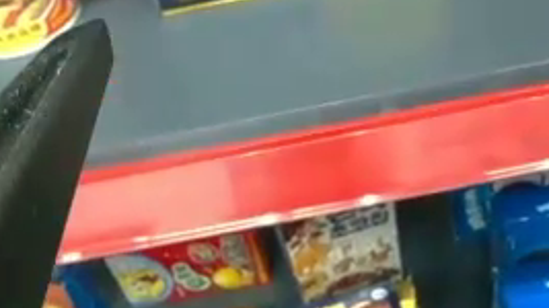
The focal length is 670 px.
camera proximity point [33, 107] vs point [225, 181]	point [33, 107]
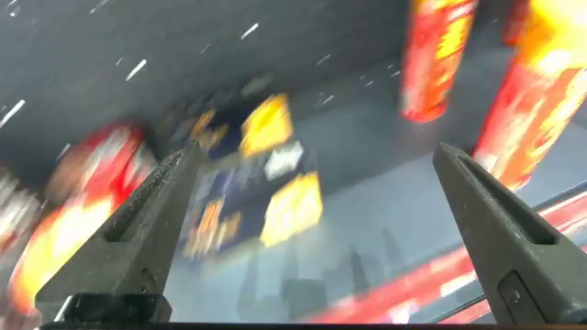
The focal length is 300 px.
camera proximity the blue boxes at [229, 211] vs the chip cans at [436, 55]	the blue boxes
